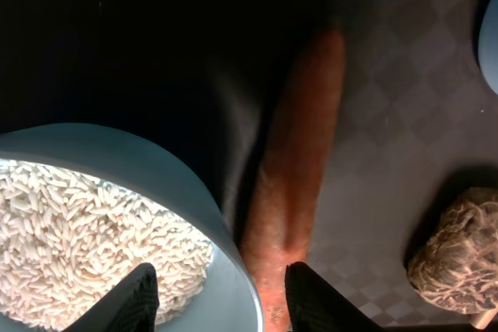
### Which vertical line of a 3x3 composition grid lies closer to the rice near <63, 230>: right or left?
left

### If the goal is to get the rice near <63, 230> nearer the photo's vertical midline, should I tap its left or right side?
left

